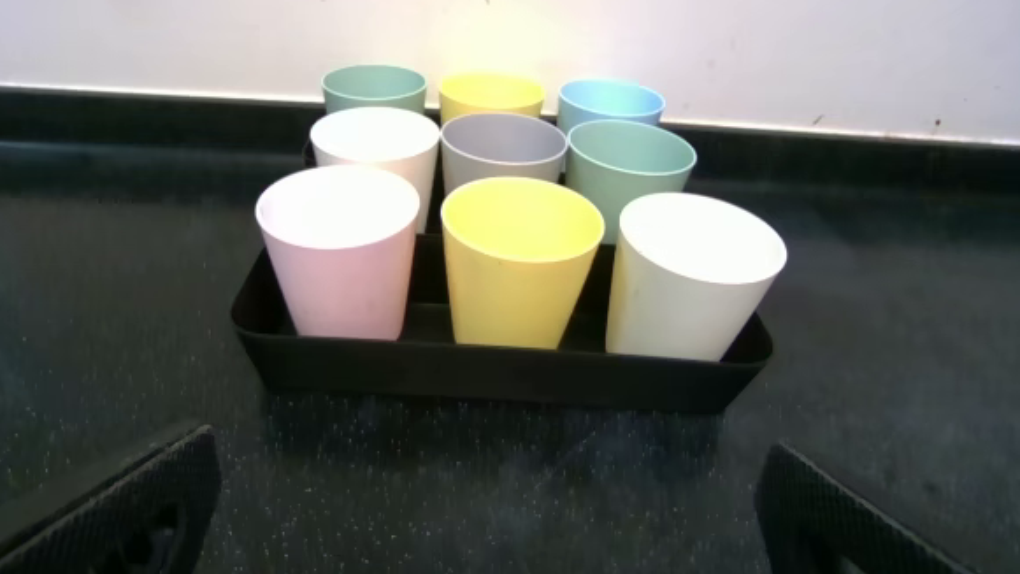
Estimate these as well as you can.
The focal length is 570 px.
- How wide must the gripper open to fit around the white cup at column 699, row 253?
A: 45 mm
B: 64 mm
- B
